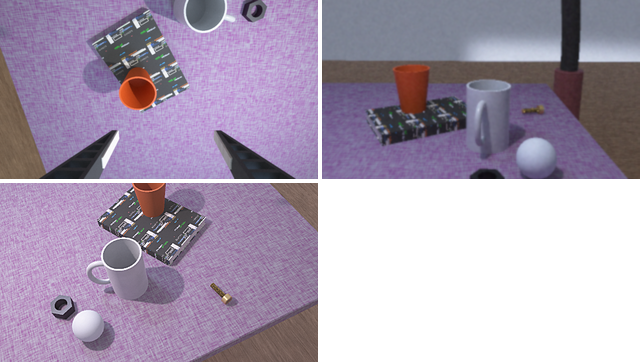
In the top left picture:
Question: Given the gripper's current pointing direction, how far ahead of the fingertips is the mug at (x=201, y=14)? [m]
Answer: 0.274

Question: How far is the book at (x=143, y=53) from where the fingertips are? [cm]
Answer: 27.0

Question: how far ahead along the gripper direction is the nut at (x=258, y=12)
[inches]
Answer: 11.1

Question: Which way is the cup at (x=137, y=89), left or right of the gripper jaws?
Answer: left

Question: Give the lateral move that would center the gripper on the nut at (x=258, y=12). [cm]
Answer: right: 19.6

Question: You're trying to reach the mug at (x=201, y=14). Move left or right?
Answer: right

